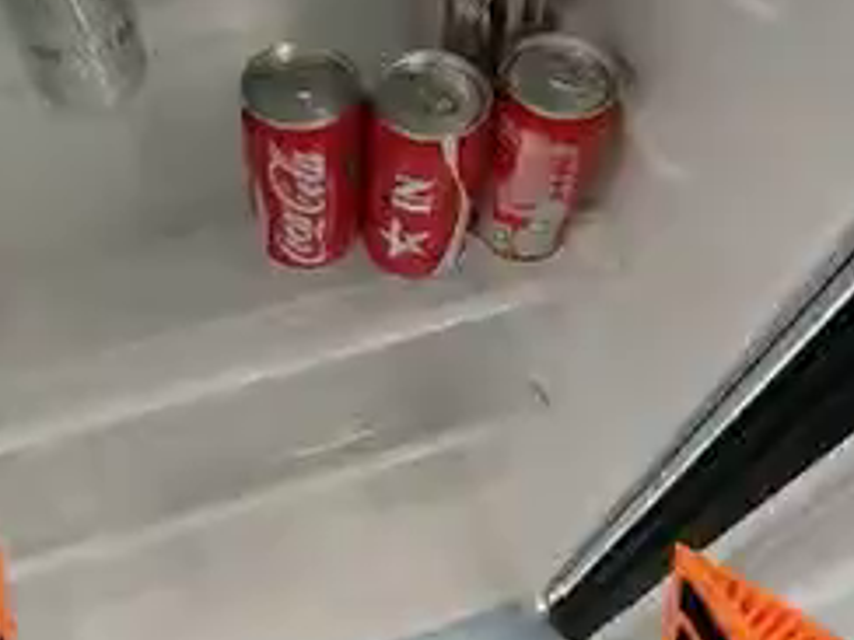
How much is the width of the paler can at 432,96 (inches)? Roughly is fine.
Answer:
2 inches
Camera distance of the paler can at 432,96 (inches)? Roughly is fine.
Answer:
14 inches
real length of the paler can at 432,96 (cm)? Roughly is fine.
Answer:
10 centimetres
